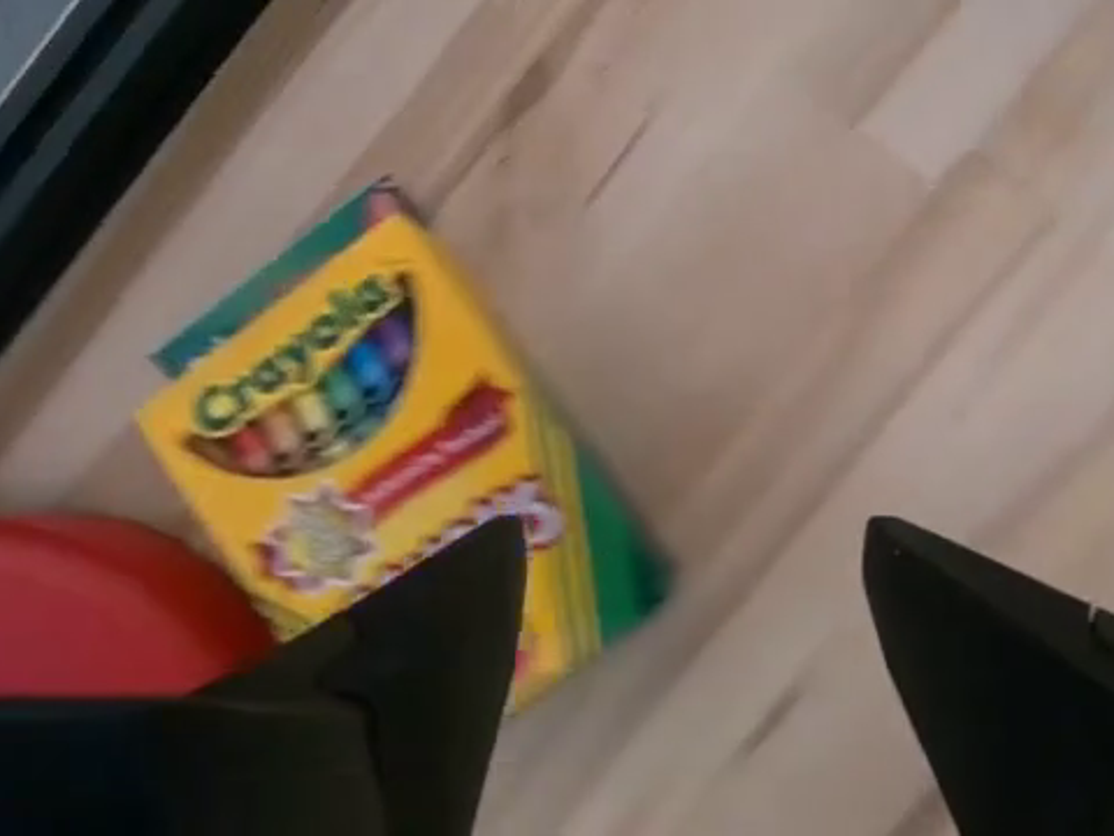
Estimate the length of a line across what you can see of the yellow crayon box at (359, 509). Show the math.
Actual size ≈ 7.2 cm
Edges: (247, 591), (530, 385)
Apparent size = sqrt((530 - 247)^2 + (591 - 385)^2) = 350 px
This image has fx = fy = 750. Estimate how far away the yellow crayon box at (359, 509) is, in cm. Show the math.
Distance = focal length * actual size / apparent size = 750 * 7.2 / 350 = 15.4 cm
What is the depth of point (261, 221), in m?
0.184
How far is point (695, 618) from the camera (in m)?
0.175
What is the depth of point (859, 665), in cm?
17.2
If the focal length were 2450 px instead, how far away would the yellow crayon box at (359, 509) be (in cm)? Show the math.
Distance = focal length * actual size / apparent size = 2450 * 7.2 / 350 = 50.4 cm
